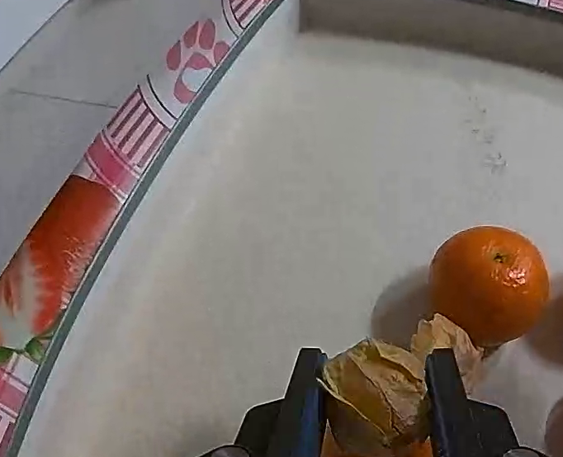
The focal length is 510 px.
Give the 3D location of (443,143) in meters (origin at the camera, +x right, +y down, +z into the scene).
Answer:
(0.069, -0.037, 0.210)

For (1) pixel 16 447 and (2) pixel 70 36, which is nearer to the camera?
(1) pixel 16 447

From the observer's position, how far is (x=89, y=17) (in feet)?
4.619

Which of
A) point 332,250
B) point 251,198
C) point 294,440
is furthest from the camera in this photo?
point 251,198

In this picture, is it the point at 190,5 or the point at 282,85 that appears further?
the point at 190,5

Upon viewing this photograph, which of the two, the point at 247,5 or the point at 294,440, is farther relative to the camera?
the point at 247,5

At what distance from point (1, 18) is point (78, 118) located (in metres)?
0.433

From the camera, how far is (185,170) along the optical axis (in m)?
0.207

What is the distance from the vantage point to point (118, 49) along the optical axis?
1280 millimetres

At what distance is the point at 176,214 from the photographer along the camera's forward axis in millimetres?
206

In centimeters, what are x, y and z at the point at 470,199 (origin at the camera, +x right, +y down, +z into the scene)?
(7.4, -1.2, 19.2)

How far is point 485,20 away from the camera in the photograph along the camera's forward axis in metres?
0.223

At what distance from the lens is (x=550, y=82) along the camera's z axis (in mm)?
218

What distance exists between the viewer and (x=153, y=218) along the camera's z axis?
19.4cm

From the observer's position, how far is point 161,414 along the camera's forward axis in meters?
0.171

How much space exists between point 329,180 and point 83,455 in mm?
147

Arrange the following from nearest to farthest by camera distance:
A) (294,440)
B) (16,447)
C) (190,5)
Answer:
(294,440) < (16,447) < (190,5)

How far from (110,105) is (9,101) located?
37.7 cm

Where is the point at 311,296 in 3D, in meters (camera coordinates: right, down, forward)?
(0.011, 0.025, 0.184)

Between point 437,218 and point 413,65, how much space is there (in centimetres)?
9.1

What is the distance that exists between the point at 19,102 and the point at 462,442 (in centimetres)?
144.5

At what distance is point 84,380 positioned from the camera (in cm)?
17.0

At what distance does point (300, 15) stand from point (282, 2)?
0.021 m
